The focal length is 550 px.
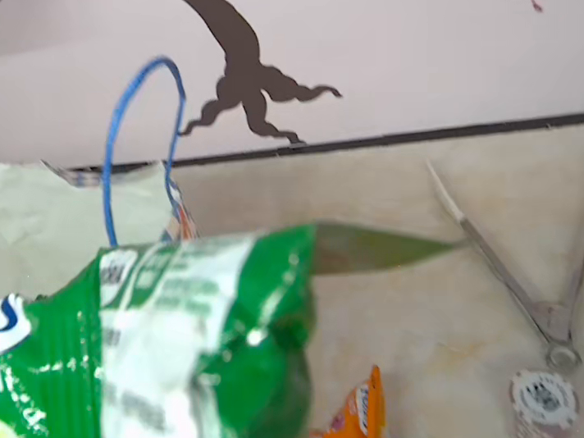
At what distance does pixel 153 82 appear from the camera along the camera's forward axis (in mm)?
778

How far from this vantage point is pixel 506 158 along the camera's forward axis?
67.8cm

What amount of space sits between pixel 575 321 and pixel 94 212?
421mm

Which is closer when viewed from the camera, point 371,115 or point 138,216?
point 138,216

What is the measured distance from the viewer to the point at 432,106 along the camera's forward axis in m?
0.757

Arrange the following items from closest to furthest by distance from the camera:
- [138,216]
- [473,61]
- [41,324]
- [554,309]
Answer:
[41,324] → [138,216] → [554,309] → [473,61]

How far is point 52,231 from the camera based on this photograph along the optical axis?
50.3cm

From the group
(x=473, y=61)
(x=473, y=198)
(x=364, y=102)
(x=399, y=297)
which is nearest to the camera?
(x=399, y=297)

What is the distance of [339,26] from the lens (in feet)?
2.285

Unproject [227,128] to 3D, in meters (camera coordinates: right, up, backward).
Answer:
(-0.101, 0.129, -0.819)

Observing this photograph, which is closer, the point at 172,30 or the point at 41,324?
the point at 41,324

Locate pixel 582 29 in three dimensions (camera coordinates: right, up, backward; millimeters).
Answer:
(311, 201, -674)

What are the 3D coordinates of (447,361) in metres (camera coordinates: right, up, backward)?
(0.127, -0.111, -0.542)

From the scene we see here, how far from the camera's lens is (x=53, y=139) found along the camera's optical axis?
87.8 centimetres

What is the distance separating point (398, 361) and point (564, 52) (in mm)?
393

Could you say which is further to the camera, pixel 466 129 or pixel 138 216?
pixel 466 129

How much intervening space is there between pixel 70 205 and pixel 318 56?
1.288ft

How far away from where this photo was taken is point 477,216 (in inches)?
25.04

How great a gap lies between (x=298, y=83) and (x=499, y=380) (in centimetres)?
40.8

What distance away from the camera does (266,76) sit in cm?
75.5

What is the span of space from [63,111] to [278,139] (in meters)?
0.352

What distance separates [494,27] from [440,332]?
0.341 metres

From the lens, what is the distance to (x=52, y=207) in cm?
47.9
